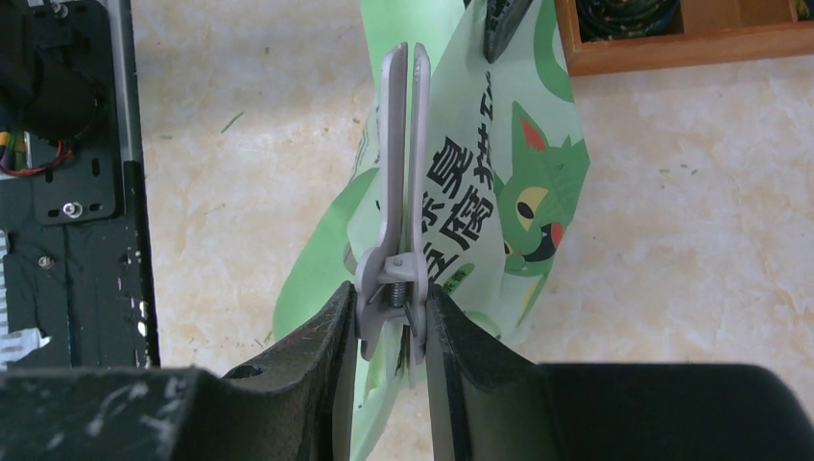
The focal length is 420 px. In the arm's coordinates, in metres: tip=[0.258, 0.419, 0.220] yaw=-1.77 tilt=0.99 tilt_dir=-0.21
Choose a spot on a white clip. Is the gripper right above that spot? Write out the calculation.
White clip: pixel (391, 282)
Going straight down, the gripper lands at: (396, 290)
Offset right in the picture ~ -0.002 m
Offset up in the picture ~ 0.003 m
Picture right, in the arm's axes = (cos(yaw), sin(yaw)) = (cos(-1.77), sin(-1.77)) = (-0.198, -0.980)
Picture up, in the arm's axes = (-sin(yaw), cos(yaw)) = (0.980, -0.198)
Move = offset right * picture right + offset up * picture up = -0.002 * (-0.198, -0.980) + 0.003 * (0.980, -0.198) = (0.003, 0.001) m
Target = tip + move = (0.258, 0.419) + (0.003, 0.001) = (0.261, 0.420) m
Distance to move = sqrt(0.003**2 + 0.001**2) = 0.003 m
Lined up (within 0.02 m)? 0.003 < 0.02, so yes
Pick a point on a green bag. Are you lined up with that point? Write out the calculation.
Green bag: pixel (507, 154)
Going straight down, the gripper lands at: (396, 290)
Offset right in the picture ~ 0.054 m
Offset up in the picture ~ 0.066 m
Picture right, in the arm's axes = (cos(yaw), sin(yaw)) = (cos(-1.77), sin(-1.77)) = (-0.198, -0.980)
Picture up, in the arm's axes = (-sin(yaw), cos(yaw)) = (0.980, -0.198)
Move = offset right * picture right + offset up * picture up = 0.054 * (-0.198, -0.980) + 0.066 * (0.980, -0.198) = (0.054, -0.066) m
Target = tip + move = (0.258, 0.419) + (0.054, -0.066) = (0.312, 0.353) m
Distance to move = sqrt(0.054**2 + (-0.066)**2) = 0.085 m
Lined up (within 0.02 m)? 0.085 >= 0.02, so no
